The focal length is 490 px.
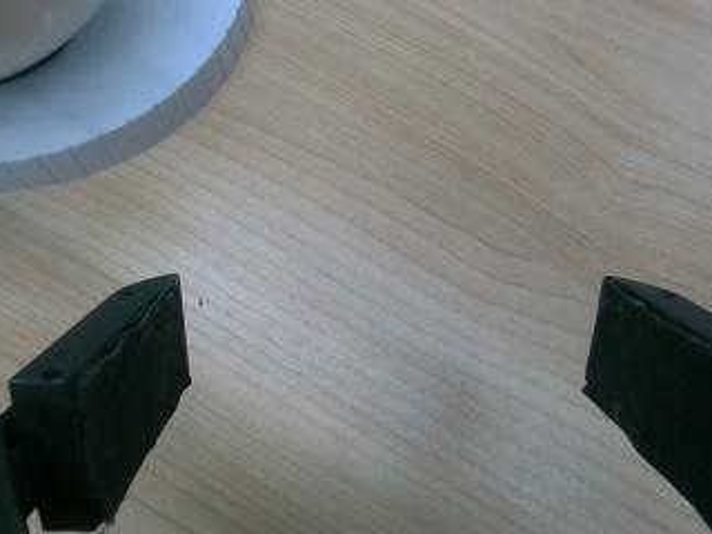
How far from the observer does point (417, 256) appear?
0.160 meters

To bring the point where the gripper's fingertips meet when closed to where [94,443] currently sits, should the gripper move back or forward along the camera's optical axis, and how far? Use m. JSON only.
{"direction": "back", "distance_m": 0.050}

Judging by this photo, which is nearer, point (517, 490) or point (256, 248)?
point (517, 490)

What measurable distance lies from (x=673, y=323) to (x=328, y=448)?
3.72 inches

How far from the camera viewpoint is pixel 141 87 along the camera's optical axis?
0.161 meters

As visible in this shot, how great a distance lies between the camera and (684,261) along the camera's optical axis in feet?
0.540

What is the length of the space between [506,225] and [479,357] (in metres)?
0.047

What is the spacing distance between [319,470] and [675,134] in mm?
175

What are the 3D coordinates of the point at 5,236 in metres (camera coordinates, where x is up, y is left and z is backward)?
(0.010, 0.114, -0.154)

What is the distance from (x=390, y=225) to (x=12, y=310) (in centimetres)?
12.2

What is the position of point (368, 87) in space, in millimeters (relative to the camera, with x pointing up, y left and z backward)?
(68, -5, -183)

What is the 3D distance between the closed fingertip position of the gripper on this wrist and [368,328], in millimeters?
40

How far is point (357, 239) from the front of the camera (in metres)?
0.161

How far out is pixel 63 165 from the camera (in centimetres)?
15.6

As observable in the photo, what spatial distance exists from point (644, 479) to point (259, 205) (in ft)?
0.469

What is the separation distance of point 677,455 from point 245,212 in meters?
0.131

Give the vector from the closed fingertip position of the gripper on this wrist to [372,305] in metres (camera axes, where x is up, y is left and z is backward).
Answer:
(-0.006, 0.001, -0.040)

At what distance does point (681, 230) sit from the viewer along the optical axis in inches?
6.65

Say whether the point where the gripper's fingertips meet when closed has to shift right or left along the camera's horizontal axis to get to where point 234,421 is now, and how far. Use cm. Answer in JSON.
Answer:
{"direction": "left", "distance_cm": 4.1}

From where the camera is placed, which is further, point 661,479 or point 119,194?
point 119,194

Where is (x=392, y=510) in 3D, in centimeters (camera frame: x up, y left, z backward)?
(-6.7, -1.0, -13.3)

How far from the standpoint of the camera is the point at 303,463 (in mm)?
136

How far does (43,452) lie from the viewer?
0.199 feet

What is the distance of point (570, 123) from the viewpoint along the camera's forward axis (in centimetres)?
18.3

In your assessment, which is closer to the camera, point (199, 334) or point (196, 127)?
point (199, 334)
